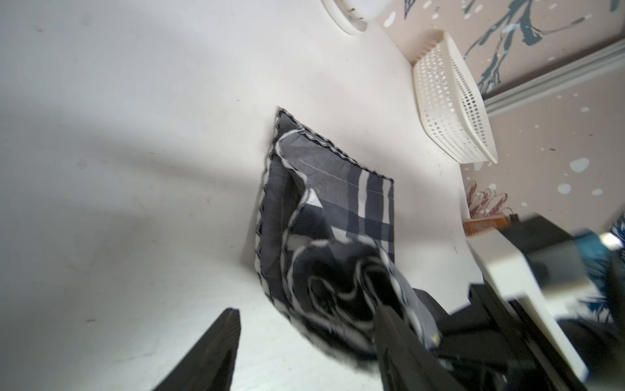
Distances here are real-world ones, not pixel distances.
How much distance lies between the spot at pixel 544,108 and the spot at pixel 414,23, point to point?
44.9cm
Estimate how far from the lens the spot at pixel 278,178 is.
19.4cm
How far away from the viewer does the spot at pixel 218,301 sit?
14.5cm
